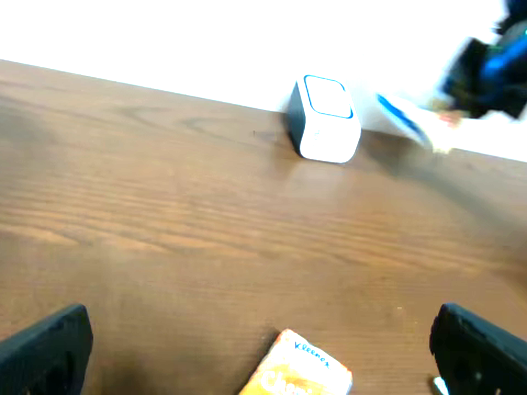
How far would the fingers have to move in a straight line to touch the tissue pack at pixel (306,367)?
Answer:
15.8 cm.
